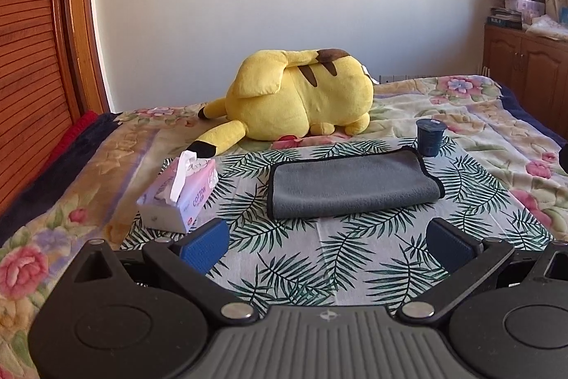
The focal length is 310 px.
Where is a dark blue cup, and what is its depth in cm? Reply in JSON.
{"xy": [430, 136], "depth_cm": 62.6}
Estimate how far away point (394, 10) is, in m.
1.678
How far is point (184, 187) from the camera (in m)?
0.456
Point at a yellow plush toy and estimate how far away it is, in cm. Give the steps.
Pixel: (298, 99)
Edges: (273, 49), (286, 139)
Size in the image = sqrt((286 - 273)^2 + (139 - 49)^2) = 91 px
Real size: about 23.3 cm
Distance = focal length * real size / size in the image = 310 * 23.3 / 91 = 79.4 cm
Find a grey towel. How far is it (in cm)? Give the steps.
Pixel: (354, 184)
Edges: (267, 195), (429, 174)
Size in the image = sqrt((429 - 267)^2 + (195 - 174)^2) = 163 px
Real size: about 29.7 cm
Distance = focal length * real size / size in the image = 310 * 29.7 / 163 = 56.5 cm
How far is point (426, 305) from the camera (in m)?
0.061
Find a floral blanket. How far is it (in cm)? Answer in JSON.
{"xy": [533, 153], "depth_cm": 67.9}
